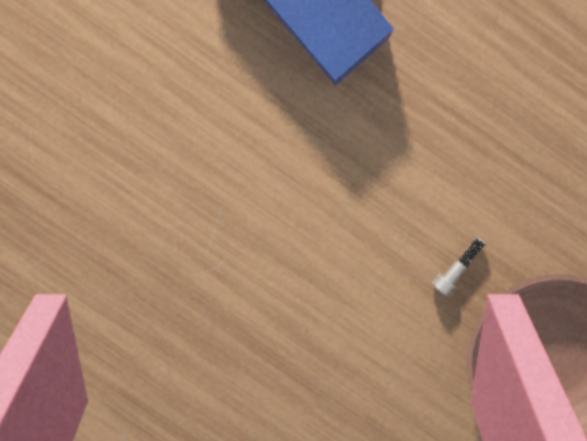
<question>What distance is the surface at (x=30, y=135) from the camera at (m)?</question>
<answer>0.385 m.</answer>
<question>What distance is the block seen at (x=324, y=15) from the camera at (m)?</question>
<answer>0.336 m.</answer>
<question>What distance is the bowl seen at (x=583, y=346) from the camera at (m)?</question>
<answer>0.372 m.</answer>
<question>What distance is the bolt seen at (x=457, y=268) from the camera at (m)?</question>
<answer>0.366 m.</answer>
